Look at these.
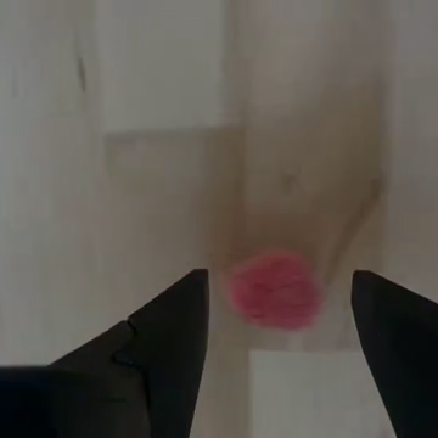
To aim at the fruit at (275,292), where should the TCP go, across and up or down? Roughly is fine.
0.00 m left; 0.01 m down
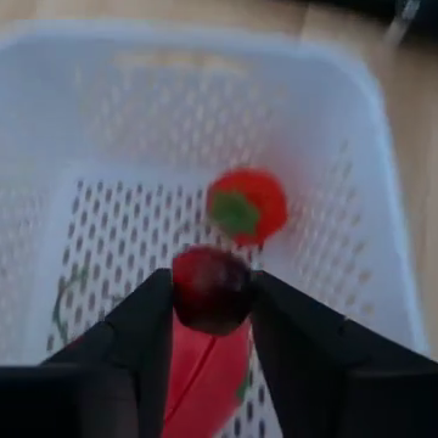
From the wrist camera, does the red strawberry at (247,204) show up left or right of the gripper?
Right
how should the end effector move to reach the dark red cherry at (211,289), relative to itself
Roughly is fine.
0.00 m left; 0.01 m up; 0.01 m back
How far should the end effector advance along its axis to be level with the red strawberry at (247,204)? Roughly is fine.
About 0.08 m
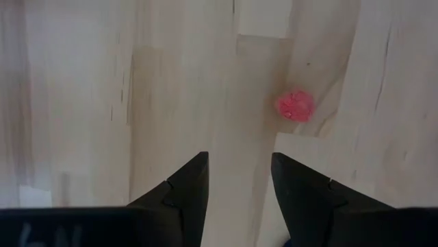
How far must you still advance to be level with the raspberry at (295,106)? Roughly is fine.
About 0.08 m
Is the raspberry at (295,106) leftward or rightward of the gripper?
Right
